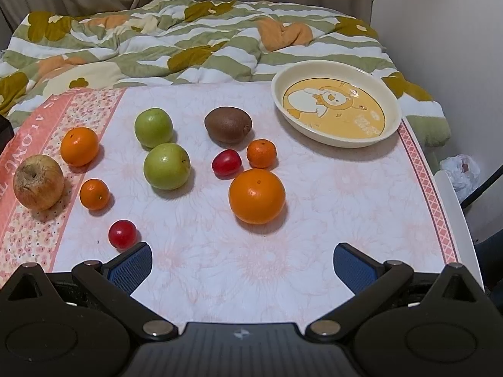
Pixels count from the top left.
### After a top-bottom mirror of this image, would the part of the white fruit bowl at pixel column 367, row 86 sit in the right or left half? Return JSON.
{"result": "right"}

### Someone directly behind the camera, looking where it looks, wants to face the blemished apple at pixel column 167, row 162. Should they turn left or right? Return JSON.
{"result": "left"}

